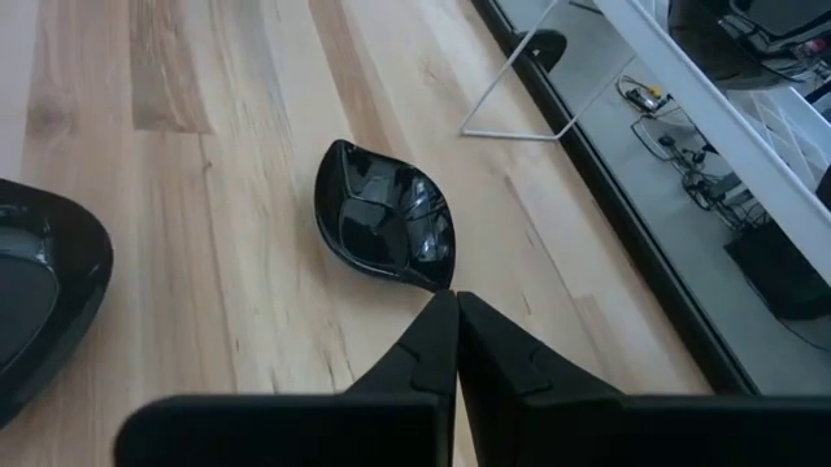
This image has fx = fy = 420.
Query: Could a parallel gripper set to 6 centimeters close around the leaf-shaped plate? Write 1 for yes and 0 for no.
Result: 0
